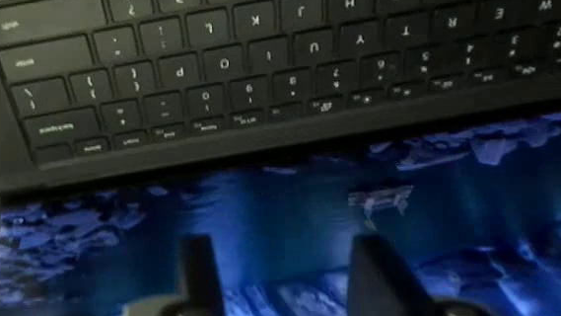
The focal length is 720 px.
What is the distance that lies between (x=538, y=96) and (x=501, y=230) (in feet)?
0.244

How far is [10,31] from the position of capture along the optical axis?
0.277 metres

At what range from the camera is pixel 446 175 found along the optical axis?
34.4 centimetres

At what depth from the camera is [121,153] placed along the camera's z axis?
331 millimetres

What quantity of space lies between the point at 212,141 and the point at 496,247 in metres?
0.129

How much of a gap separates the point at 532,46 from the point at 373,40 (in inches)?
2.83

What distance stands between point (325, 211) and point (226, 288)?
0.191ft

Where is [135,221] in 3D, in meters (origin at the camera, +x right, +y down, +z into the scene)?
(-0.067, 0.029, 0.328)

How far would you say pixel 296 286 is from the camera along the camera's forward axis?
1.012 ft

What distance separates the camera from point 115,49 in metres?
0.293

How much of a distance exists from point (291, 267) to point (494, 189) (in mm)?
96

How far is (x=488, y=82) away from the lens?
348 millimetres

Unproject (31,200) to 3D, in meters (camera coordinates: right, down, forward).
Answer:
(-0.120, 0.020, 0.336)

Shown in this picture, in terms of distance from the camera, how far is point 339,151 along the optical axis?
13.89 inches

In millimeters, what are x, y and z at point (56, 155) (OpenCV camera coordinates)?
(-102, -2, 321)

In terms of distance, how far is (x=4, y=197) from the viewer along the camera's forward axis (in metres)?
0.336

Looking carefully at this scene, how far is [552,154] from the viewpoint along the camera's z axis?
351 millimetres

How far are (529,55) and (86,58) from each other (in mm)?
192
